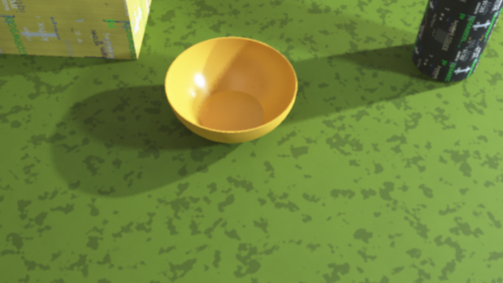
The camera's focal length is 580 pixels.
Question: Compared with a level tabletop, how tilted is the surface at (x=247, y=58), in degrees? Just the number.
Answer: 62

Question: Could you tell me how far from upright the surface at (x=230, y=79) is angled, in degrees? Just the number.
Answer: 46

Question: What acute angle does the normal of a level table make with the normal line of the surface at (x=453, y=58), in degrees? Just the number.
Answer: 90

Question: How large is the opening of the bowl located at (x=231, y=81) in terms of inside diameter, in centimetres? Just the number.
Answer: 11.5

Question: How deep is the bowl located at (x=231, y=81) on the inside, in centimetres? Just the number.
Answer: 4.4

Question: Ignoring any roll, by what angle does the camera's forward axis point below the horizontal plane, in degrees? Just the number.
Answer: 52

